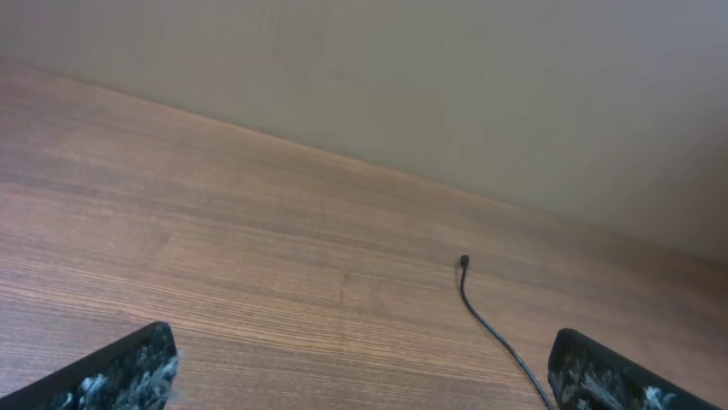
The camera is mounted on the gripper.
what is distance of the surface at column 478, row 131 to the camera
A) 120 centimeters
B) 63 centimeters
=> B
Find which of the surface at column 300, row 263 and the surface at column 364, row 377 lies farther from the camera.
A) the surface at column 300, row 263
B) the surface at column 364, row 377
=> A
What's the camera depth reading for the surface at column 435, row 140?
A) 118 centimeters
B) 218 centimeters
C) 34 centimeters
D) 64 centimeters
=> D
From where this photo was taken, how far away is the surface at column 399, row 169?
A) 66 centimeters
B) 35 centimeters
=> A
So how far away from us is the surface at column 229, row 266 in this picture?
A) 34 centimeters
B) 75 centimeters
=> A
